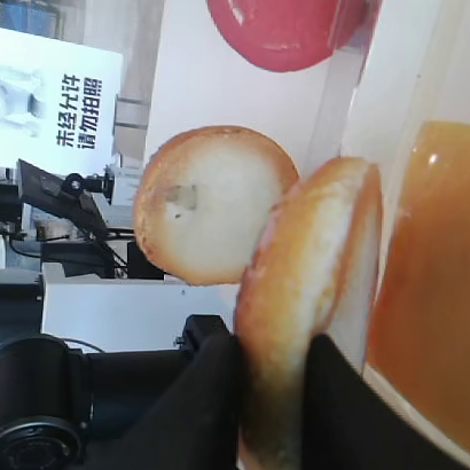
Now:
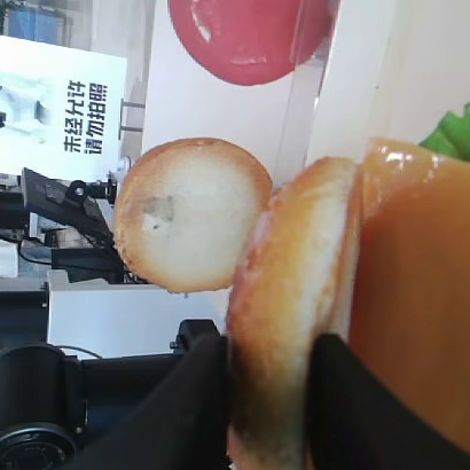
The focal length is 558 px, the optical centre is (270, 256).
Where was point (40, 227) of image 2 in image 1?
[33, 220]
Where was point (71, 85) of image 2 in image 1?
[66, 79]
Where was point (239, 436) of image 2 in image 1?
moved
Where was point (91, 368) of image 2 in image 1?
[97, 362]
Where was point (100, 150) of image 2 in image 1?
[93, 145]
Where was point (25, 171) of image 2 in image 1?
[21, 163]
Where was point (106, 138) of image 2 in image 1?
[99, 133]
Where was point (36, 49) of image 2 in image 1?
[30, 41]
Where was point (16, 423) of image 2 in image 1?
[20, 417]
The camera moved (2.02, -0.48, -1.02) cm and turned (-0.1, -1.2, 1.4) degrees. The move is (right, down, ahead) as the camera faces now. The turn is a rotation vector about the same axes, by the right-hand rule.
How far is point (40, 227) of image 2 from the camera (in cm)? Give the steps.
In image 1: (33, 220)
Lens distortion: small
Corrected for the turn = (33, 220) rotated by (0.1, 1.2, -1.4) degrees = (46, 225)
Disparity in x = 46 − 40 = 6 px, too small to triangulate
Depth ≈ 151.7 cm
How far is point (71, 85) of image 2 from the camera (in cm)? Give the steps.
In image 1: (66, 79)
Lens distortion: small
Corrected for the turn = (66, 79) rotated by (0.1, 1.2, -1.4) degrees = (75, 84)
Disparity in x = 75 − 71 = 4 px, too small to triangulate
Depth ≈ 275.0 cm
